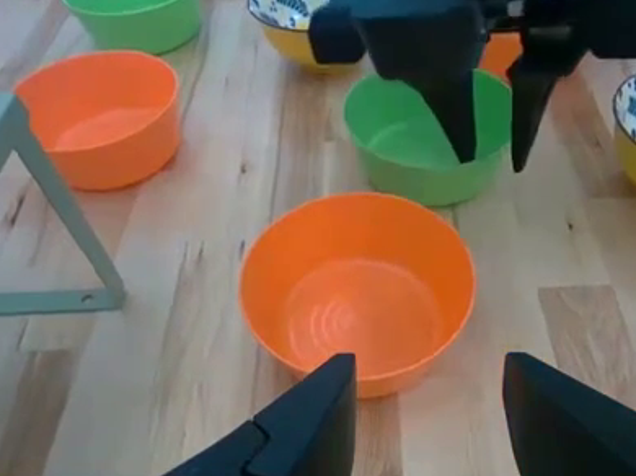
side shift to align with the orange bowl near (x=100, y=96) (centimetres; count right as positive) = -23.4
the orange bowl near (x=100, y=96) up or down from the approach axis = up
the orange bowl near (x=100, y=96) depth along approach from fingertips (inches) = 13.3
